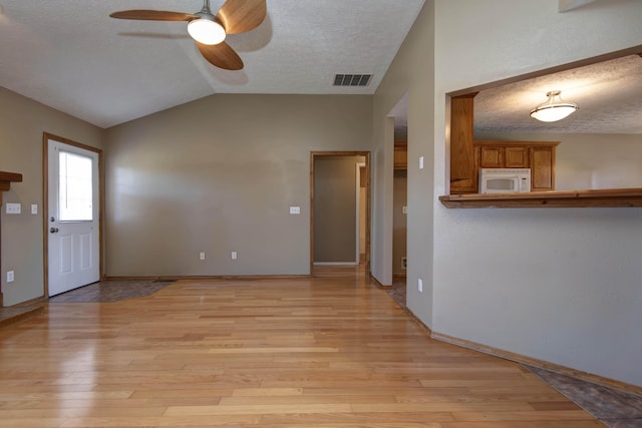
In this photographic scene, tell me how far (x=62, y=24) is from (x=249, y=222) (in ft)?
10.2

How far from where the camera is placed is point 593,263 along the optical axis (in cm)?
192

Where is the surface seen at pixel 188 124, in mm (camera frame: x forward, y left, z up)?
(4801, 2175, 1461)

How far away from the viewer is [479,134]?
5305mm

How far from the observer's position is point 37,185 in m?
3.59

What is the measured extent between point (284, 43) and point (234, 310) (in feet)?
10.1

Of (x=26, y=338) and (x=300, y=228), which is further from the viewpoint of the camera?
(x=300, y=228)

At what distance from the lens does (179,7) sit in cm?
280

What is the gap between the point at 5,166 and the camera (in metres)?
3.21

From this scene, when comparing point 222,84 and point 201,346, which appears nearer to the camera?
point 201,346

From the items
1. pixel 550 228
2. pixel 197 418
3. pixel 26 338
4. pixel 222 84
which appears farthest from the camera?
pixel 222 84

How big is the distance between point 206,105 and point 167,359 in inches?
155

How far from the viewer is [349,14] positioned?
287cm

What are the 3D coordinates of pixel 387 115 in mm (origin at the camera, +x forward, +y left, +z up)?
(4051, -921, 1358)

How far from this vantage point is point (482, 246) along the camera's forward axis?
232 cm

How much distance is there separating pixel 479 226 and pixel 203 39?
2.55 metres

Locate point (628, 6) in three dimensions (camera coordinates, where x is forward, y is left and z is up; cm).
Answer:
(175, -184, 124)

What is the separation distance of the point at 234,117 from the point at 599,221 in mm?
4655

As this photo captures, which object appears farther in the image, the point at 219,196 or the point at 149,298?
the point at 219,196

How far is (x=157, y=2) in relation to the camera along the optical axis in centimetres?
272

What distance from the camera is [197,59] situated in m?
3.70

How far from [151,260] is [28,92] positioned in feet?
8.67

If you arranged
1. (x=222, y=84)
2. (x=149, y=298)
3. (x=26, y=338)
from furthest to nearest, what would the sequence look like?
(x=222, y=84) → (x=149, y=298) → (x=26, y=338)
